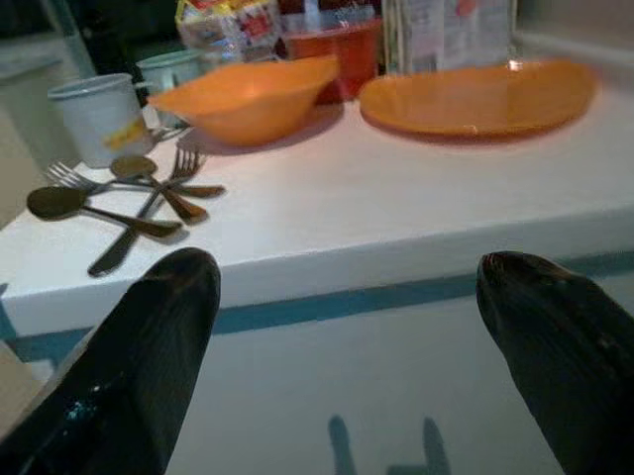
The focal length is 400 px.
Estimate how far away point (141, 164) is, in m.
0.392
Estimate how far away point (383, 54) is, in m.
0.528
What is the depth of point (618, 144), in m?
0.291
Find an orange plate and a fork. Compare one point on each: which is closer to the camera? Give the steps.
Orange plate: pixel (482, 89), depth ≈ 44.7 cm
Fork: pixel (188, 163), depth ≈ 37.7 cm
Depths: 37.7 < 44.7
Closer to the camera: fork
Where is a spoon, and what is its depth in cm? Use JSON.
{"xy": [52, 202], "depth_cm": 33.9}
